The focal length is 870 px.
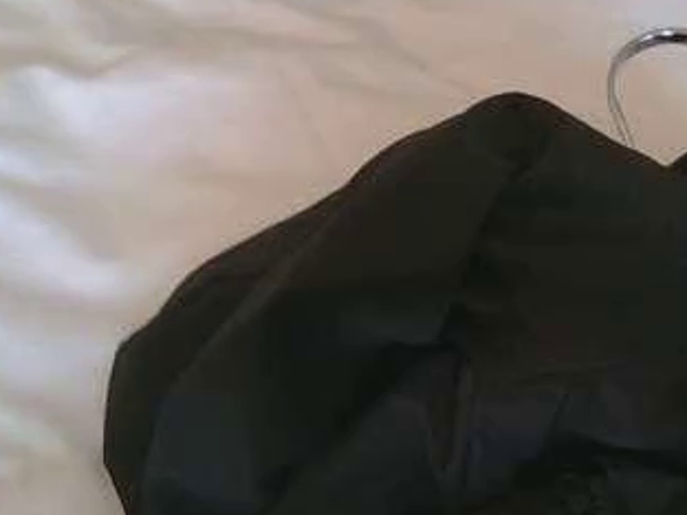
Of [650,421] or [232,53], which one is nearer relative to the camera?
[650,421]

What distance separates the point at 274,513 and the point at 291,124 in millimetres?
261

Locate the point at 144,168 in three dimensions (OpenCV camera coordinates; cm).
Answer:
(-9.7, -4.3, 46.2)

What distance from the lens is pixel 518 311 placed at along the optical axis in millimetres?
249

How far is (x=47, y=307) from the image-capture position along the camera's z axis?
0.392 m

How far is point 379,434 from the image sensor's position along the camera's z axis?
0.252 metres

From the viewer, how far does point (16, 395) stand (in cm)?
35.6

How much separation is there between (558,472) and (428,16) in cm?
39.5

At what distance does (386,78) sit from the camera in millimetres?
503

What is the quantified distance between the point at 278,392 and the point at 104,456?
0.087 m

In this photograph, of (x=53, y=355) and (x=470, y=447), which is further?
(x=53, y=355)

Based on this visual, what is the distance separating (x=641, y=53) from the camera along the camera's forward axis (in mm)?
520

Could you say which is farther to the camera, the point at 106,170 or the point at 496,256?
the point at 106,170

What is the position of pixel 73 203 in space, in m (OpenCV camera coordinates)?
(-0.127, -0.024, 0.444)

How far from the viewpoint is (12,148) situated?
1.562 feet

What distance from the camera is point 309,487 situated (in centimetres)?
25.7

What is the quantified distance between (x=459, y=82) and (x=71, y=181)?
0.215 metres

